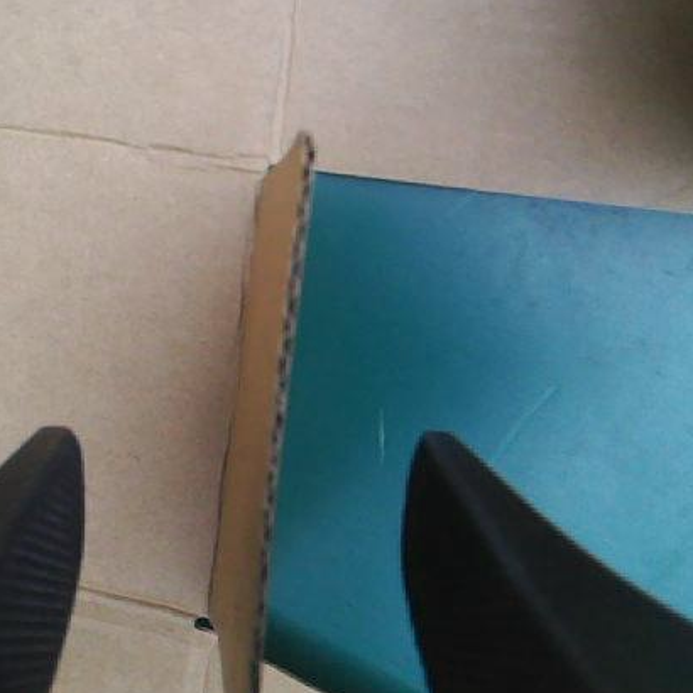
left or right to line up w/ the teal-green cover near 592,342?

Should be right.

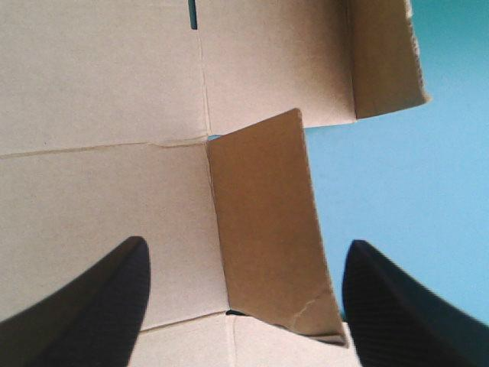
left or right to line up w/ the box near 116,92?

Should be left.

